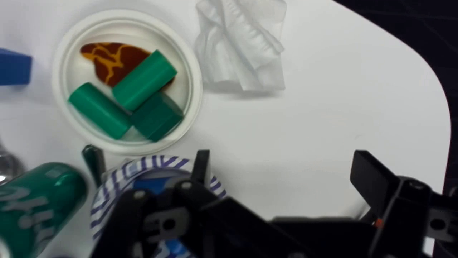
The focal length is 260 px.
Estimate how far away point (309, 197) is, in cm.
33.5
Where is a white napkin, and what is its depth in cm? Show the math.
Pixel: (239, 47)
Endpoints: (195, 45), (282, 45)
Size in the image = 282 - 195 = 87 px
Physical size ~ 9.5 cm
Depth = focal length * physical size / size in the image = 260 * 9.5 / 87 = 28.4 cm
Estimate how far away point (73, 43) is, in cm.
25.8
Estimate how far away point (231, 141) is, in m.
0.309
